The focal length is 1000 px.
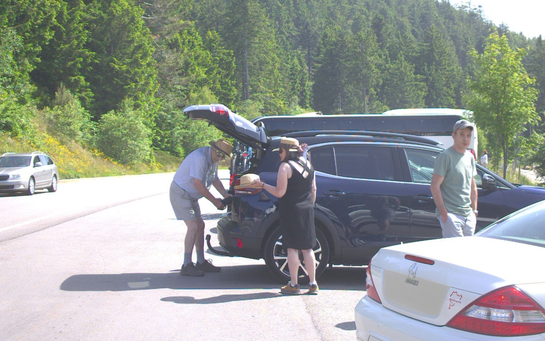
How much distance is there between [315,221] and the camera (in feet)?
32.8

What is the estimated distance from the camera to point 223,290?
10.5 m

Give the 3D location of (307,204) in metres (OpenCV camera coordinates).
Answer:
(0.35, 0.34, 9.96)

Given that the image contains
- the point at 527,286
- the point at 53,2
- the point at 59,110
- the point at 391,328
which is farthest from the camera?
the point at 53,2

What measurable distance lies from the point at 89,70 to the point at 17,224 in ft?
199

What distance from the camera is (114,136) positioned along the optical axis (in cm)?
7336

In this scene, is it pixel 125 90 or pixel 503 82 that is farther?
pixel 125 90

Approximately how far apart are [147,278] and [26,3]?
53.0 metres

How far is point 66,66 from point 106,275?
68.2m

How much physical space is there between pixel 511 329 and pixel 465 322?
0.23 meters

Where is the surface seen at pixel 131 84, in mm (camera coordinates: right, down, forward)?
(-11232, -6826, 79334)

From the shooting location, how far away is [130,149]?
7316cm

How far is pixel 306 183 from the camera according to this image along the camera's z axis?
391 inches

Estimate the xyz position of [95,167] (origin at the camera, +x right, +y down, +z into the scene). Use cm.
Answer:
(-1104, -18, 6239)

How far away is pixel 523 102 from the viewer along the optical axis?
26084 mm

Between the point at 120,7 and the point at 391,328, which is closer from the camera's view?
the point at 391,328

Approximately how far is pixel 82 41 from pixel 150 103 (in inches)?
282

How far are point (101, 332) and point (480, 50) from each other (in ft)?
65.0

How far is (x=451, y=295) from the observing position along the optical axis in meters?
5.08

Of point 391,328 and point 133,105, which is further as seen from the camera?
point 133,105

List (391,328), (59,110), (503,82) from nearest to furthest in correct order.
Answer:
(391,328), (503,82), (59,110)

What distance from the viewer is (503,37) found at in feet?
86.3

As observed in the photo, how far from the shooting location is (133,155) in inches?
2911
